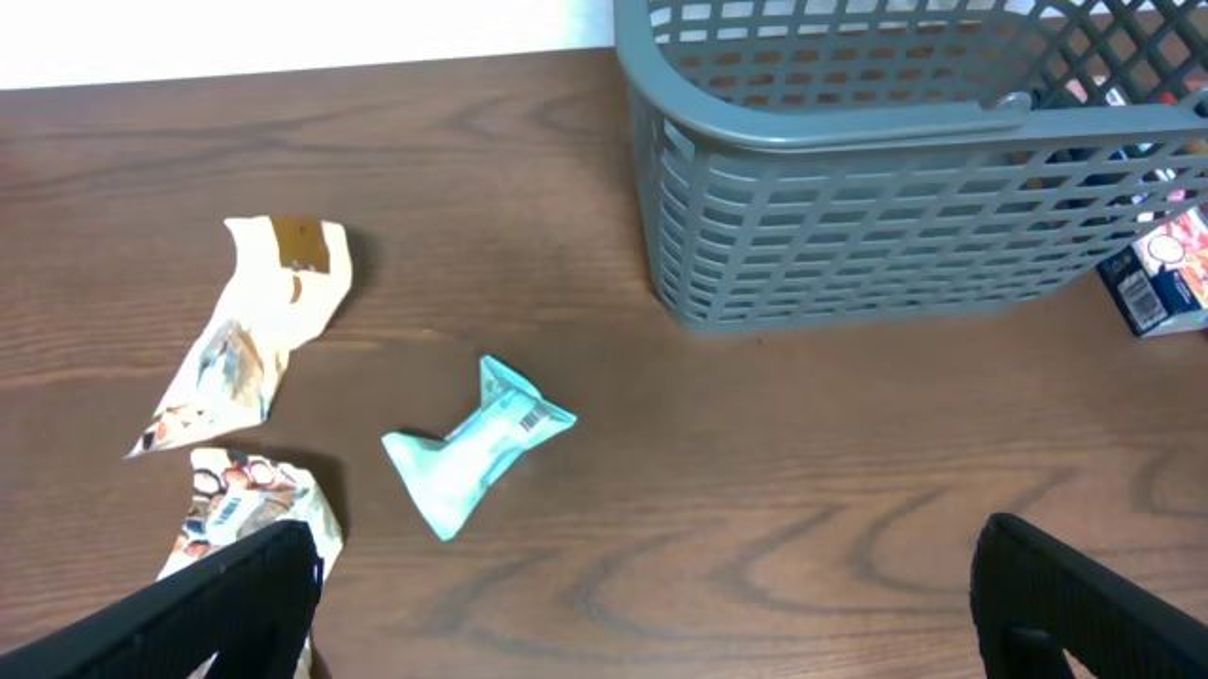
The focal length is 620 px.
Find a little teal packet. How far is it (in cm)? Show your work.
Pixel: (478, 447)
Edge pixels: (409, 495), (531, 381)
Apparent size = √((531 - 409)² + (495 - 381)²) = 167 px
Real size ≈ 11.8 cm
Depth = focal length · real size / apparent size = 620 · 11.8 / 167 = 43.8 cm
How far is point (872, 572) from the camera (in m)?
0.440
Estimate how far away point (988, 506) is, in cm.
46.4
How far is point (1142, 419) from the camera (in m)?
0.500
